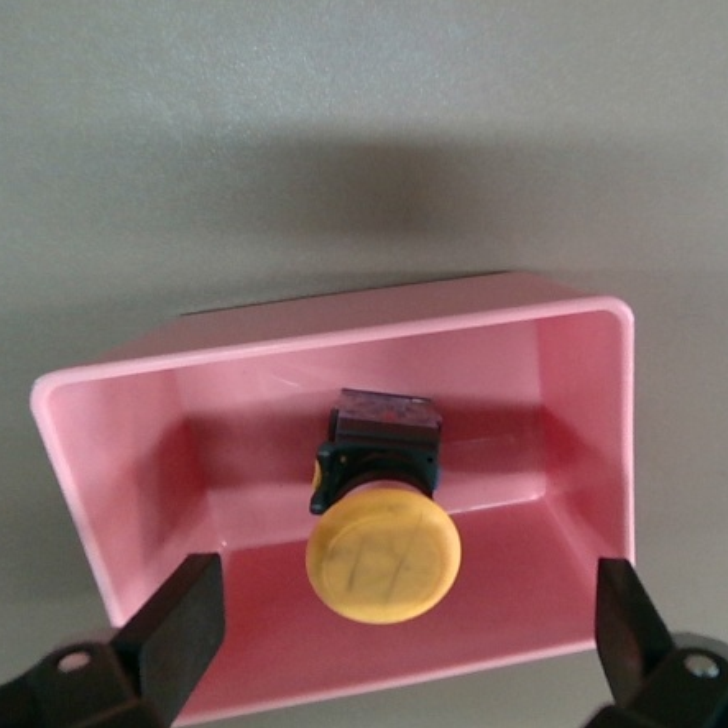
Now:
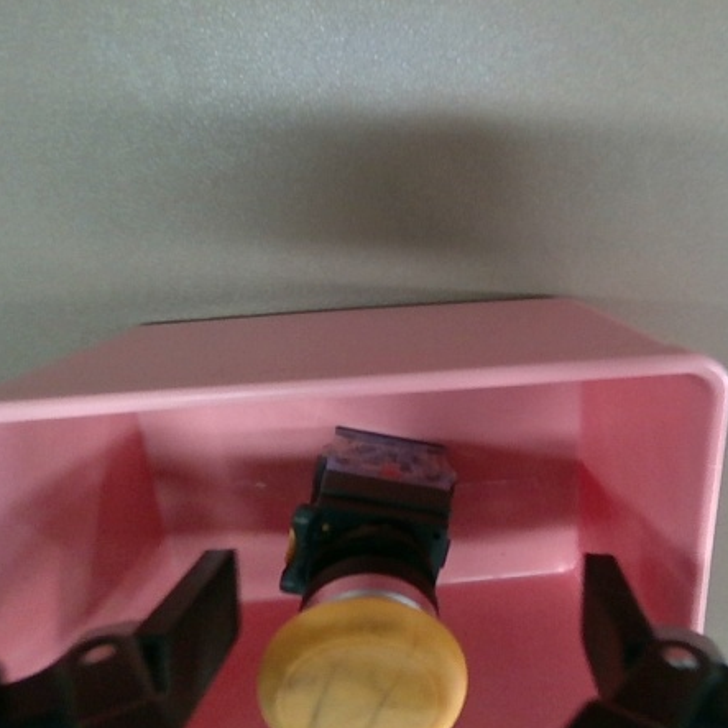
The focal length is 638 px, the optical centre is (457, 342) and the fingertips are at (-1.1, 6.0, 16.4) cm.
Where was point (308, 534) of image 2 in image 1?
[330, 465]
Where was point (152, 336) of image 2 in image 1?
[188, 320]
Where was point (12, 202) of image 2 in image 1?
[71, 223]
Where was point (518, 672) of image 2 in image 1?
[504, 575]
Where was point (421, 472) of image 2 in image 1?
[413, 417]
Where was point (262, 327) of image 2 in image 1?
[277, 308]
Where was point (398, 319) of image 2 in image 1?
[387, 294]
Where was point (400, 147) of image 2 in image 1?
[379, 160]
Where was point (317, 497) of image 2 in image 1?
[334, 437]
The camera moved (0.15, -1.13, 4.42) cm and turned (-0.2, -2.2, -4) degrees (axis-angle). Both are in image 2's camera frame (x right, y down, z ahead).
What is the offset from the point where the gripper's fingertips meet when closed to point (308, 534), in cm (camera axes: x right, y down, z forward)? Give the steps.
Same point in image 1: (330, 465)
Lens distortion: small
With the camera's turn undone = (330, 465) rotated by (0.2, 2.2, 4) degrees = (347, 454)
Parallax in y = 454 − 534 = -80 px
Pixels from centre = 454 − 342 = 112 px
Depth = (focal length × move down − pixels from centre × move ahead) ÷ parallax = (638 × (-1.13) − 112 × 4.42) ÷ (-80) = (-720.94 − 495.04) ÷ (-80) = -1215.98 ÷ (-80) = 15.2 cm
Right of the camera = (x − centre x) × depth ÷ focal length = (308 − 457) × 15.2 ÷ 638 = -3.5 cm
Down from the camera = (y − centre y) × depth ÷ focal length = (534 − 342) × 15.2 ÷ 638 = 4.6 cm
From the fingertips = (right, down, depth) − fingertips = (-3.5, 4.6, 15.2) − (-1.1, 6.0, 16.4) = (-2.4, -1.4, -1.2) cm
Between the fingers? maybe
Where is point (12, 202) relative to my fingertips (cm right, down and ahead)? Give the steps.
Same point in image 1: (71, 223)
Lens distortion: small
With the camera's turn undone = (71, 223) rotated by (0.2, 2.2, 4) degrees = (112, 198)
Parallax in x = 112 − 12 = 100 px
Pixels from centre = 112 − 457 = -345 px
Depth = (focal length × move right − pixels from centre × move ahead) ÷ parallax = (638 × 0.15 − (-345) × 4.42) ÷ 100 = (95.7 − (-1524.9)) ÷ 100 = 1620.6 ÷ 100 = 16.2 cm
Right of the camera ≈ -11.5 cm
Down from the camera ≈ -3.6 cm
From the fingertips = (right, down, depth) − fingertips = (-11.5, -3.6, 16.2) − (-1.1, 6.0, 16.4) = (-10.4, -9.6, -0.2) cm
Between the fingers? no
